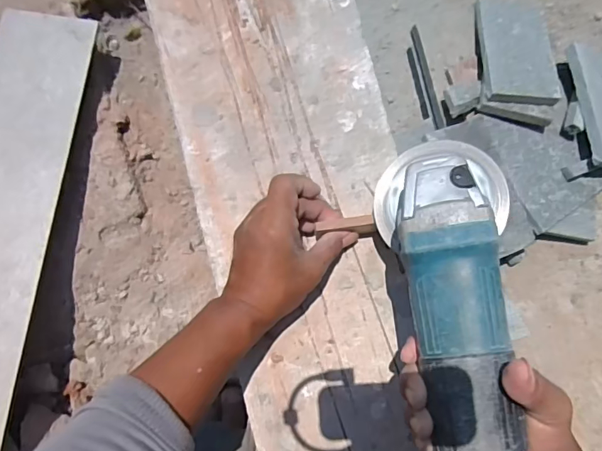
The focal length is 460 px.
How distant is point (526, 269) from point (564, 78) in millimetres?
238

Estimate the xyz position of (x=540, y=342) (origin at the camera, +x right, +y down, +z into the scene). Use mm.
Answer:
(281, 138, 515)

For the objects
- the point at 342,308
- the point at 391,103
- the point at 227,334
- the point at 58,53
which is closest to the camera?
the point at 227,334

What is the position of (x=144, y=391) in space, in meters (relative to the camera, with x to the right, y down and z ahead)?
(-0.101, 0.108, 0.289)

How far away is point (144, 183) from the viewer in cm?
53.6

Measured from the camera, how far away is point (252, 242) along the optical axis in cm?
36.3

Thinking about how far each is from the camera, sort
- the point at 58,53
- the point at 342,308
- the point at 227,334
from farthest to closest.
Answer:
the point at 58,53
the point at 342,308
the point at 227,334

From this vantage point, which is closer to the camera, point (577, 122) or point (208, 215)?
point (208, 215)

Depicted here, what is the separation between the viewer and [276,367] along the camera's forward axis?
411mm

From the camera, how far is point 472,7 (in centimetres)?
58.7

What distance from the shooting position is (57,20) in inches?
20.12

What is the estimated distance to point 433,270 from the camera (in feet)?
0.984

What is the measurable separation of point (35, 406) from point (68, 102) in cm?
33.2

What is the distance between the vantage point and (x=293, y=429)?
40.1cm

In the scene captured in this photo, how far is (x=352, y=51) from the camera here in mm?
462

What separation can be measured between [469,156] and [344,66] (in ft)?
0.523

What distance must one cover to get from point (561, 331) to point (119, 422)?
1.600ft

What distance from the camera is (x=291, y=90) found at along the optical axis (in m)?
0.455

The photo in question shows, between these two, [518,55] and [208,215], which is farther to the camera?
[518,55]

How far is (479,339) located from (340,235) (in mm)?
162

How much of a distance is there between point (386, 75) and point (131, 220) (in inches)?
13.75

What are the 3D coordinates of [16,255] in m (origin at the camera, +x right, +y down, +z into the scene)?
(-0.281, 0.032, 0.459)

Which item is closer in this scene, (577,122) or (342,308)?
(342,308)
